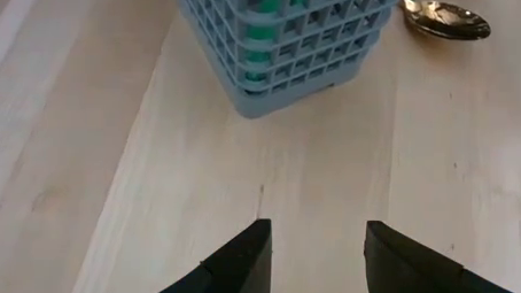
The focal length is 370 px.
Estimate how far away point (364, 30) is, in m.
0.176
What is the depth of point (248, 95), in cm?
18.6
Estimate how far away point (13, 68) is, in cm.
19.9
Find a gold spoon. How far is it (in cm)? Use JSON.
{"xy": [443, 20], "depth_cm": 23.0}
